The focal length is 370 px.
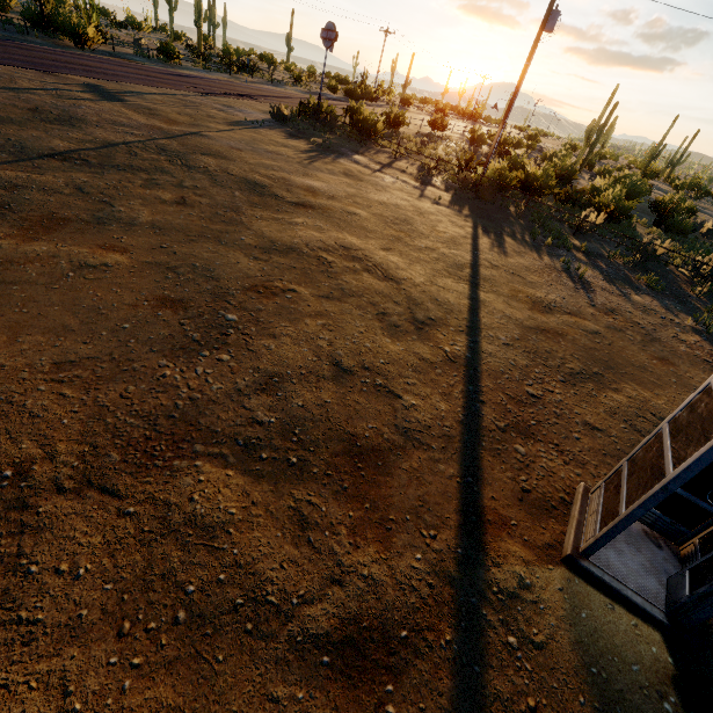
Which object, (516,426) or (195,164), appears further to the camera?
(195,164)

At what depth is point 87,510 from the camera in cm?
310

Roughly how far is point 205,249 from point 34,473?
501cm

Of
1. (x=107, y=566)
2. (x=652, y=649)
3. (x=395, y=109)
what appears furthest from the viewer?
(x=395, y=109)

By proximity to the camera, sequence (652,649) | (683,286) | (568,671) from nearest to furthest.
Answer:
(568,671) → (652,649) → (683,286)

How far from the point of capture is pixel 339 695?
101 inches

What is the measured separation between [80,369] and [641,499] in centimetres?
585

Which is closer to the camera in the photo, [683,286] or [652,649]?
[652,649]

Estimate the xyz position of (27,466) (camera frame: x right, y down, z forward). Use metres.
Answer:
(-2.88, 0.96, 3.24)

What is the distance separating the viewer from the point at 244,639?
105 inches

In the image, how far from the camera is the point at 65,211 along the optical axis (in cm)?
707

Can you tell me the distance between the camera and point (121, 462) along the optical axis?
11.5 feet

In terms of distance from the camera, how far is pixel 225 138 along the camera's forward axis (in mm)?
13901

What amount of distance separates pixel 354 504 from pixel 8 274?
580cm

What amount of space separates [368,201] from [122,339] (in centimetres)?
973

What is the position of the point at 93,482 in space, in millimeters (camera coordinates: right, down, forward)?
(-2344, 1125, 3292)

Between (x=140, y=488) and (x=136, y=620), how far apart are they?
1.07 meters

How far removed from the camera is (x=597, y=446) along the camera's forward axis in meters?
5.37

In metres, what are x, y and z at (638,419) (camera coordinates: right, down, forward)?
(4.68, 1.04, 6.18)

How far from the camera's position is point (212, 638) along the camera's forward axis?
2.64 meters

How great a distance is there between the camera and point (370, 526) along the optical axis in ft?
11.8

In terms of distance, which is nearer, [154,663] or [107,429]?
[154,663]

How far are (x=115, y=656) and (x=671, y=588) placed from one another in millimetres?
4752
